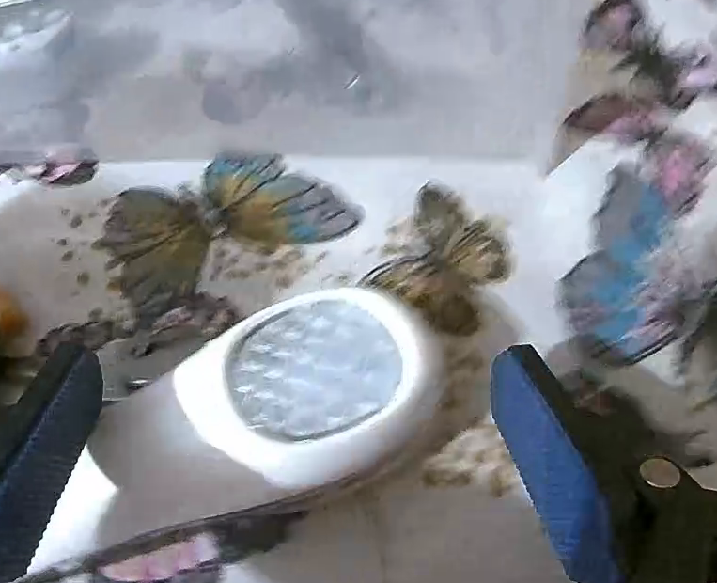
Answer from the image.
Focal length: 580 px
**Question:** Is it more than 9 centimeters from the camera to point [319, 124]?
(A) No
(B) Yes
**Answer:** (B) Yes

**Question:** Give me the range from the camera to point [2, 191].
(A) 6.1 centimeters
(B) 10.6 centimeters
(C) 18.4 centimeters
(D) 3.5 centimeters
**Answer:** (C) 18.4 centimeters

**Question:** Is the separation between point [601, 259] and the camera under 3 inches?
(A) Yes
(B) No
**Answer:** (B) No

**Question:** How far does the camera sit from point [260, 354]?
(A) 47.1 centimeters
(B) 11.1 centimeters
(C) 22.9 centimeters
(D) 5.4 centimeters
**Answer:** (B) 11.1 centimeters

